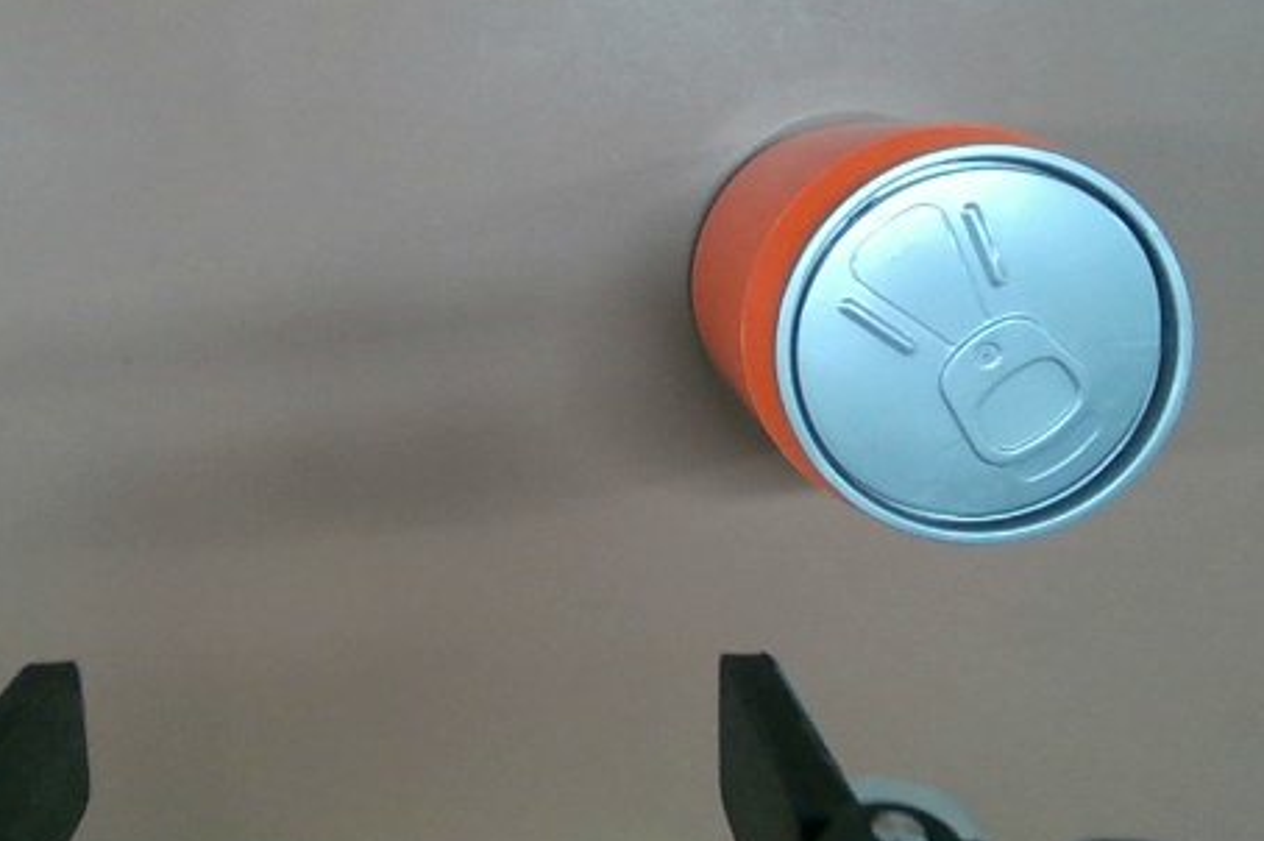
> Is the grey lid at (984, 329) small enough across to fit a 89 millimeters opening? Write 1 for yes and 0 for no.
0
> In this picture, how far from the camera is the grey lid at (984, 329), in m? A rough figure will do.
0.43
